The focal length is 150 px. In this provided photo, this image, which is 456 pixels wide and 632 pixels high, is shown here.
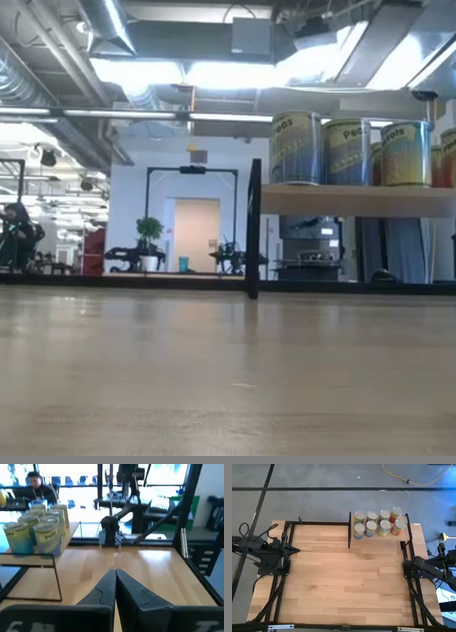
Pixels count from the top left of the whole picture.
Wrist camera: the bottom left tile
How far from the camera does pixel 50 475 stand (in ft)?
10.08

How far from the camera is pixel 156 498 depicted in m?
1.46

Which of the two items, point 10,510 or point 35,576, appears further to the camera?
point 10,510

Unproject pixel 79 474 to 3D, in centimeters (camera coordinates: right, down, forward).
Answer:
(-68.1, -153.4, 311.1)

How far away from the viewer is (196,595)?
540 millimetres

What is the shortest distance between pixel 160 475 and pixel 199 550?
2.82 m

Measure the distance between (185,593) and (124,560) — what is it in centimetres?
28.2

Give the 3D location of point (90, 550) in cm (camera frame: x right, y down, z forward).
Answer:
(-11.4, 1.6, 79.9)

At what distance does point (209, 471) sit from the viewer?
116.73 inches

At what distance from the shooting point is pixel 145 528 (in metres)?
1.19

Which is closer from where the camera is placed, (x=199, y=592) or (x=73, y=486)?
(x=199, y=592)

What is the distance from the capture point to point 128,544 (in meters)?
0.85

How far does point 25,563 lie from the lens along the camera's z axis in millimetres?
424

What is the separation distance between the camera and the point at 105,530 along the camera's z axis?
0.83m

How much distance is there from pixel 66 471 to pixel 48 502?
1140mm

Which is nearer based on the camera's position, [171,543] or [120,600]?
[120,600]

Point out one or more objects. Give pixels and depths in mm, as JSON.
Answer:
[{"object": "cans", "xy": [37, 529], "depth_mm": 406}, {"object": "person", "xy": [35, 483], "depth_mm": 2317}]

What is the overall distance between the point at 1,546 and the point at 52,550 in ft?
9.31
